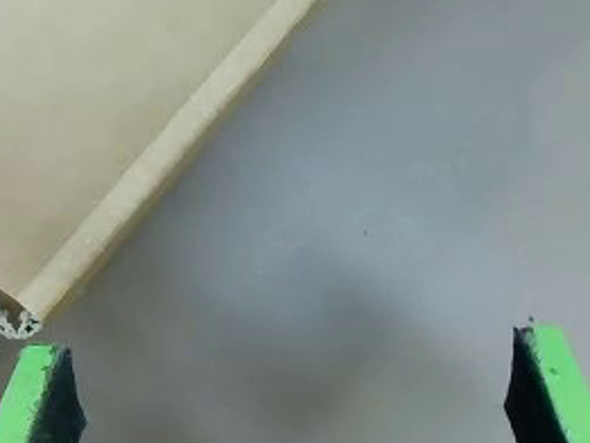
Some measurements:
closest to cam between the surface at (215, 91) and the surface at (396, 367)?
The surface at (215, 91).
From where this photo was taken, how far away is the surface at (276, 358)?
257 millimetres.
How far does the camera sit from the surface at (243, 213)?
257 millimetres.
i need the depth for the surface at (263, 294)
257 millimetres.
Along the viewing direction, how far away is the surface at (276, 387)?
257 millimetres.
What's the as-the-crow-flies distance from the surface at (215, 91) to the surface at (396, 367)?
142 millimetres.
